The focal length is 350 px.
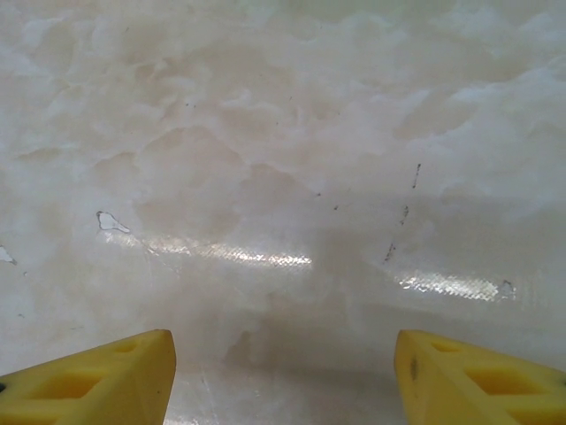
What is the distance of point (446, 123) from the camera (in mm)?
127

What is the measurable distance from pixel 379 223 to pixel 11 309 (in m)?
0.157

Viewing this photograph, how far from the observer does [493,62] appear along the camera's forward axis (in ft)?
0.418

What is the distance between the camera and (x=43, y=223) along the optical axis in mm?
150

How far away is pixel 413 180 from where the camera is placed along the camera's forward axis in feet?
0.416

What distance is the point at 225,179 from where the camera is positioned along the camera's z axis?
139 mm

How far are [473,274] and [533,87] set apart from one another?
71mm

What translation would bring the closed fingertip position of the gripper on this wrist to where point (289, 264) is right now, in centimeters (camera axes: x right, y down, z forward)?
(0.2, -1.7, 3.7)

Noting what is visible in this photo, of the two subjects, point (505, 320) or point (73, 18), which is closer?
point (505, 320)

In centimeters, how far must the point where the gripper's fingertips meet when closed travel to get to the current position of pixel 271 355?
3.8

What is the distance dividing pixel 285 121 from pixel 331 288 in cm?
6.7

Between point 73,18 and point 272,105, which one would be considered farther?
point 73,18

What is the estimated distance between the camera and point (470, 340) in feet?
0.383

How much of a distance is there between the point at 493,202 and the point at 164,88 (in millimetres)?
137

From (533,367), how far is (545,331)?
2.25 inches

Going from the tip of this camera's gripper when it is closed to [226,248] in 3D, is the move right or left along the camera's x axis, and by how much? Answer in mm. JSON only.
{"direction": "left", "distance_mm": 22}

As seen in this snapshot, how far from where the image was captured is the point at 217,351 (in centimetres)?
13.1

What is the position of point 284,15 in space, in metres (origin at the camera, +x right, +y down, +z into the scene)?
(0.000, -0.084, 0.144)

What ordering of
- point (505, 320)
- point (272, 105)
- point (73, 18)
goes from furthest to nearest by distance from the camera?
1. point (73, 18)
2. point (272, 105)
3. point (505, 320)

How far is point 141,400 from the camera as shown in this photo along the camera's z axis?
0.073 m

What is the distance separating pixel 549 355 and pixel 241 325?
0.104 meters

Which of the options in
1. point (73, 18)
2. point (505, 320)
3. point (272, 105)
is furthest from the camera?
point (73, 18)

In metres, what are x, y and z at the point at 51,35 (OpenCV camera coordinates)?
(-0.110, -0.085, 0.163)

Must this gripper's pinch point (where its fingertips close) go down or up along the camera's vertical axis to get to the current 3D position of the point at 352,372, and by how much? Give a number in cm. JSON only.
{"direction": "down", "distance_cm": 1.9}

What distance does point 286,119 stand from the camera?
0.138 m

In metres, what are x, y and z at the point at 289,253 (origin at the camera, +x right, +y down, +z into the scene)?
(0.002, 0.014, 0.131)
